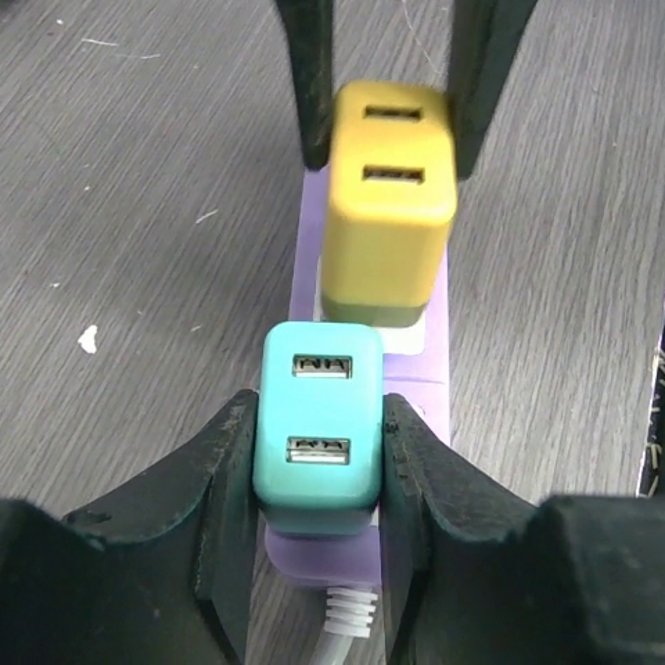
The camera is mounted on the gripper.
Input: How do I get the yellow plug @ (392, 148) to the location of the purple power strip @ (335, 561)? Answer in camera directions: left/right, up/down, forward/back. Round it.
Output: 1 centimeter left / 9 centimeters down / 3 centimeters forward
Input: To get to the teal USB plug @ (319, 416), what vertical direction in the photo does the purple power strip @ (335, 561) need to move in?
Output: up
